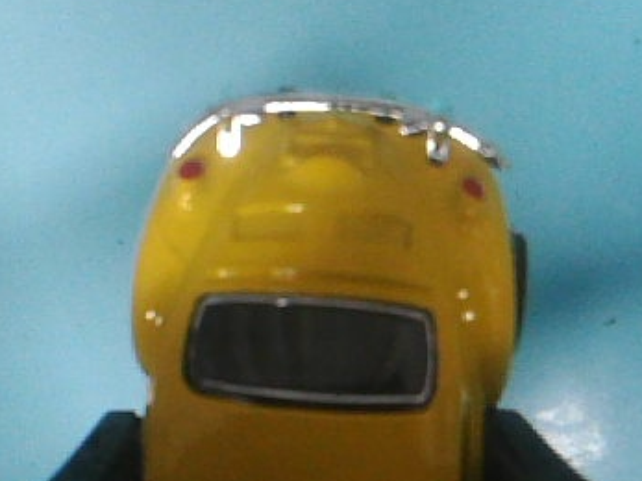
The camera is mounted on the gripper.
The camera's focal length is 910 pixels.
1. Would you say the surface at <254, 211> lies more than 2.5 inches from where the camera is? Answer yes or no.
Yes.
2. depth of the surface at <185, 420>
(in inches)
3.8 inches.
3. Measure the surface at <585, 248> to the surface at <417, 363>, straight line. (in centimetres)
13.0 centimetres.
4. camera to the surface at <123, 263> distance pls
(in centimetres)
22.9 centimetres.
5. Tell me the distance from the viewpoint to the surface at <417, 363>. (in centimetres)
9.8 centimetres.
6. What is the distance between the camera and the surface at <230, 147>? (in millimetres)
115 millimetres.
